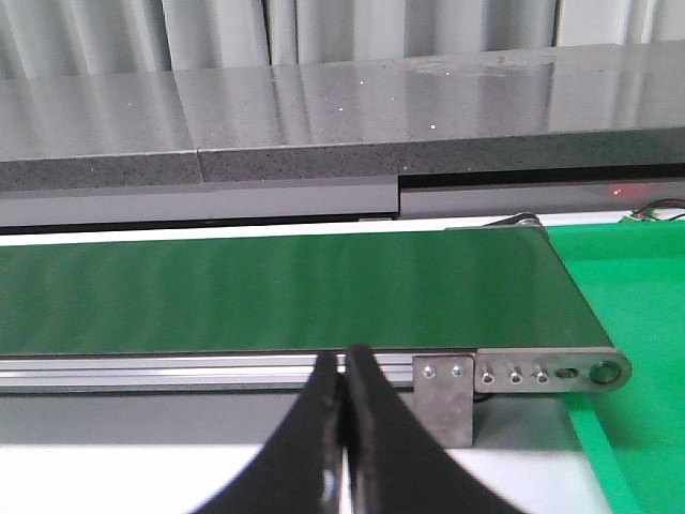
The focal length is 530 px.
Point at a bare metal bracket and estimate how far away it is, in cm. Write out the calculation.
Location: (443, 377)
Edge pixels: (414, 401), (472, 401)
Apparent size = 472 - 414 = 58 px
Actual size ≈ 3.3 cm
Distance = focal length × actual size / apparent size = 530 × 3.3 / 58 = 30.2 cm
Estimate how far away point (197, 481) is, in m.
0.315
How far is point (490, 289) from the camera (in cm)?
34.6
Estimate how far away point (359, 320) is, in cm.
32.6
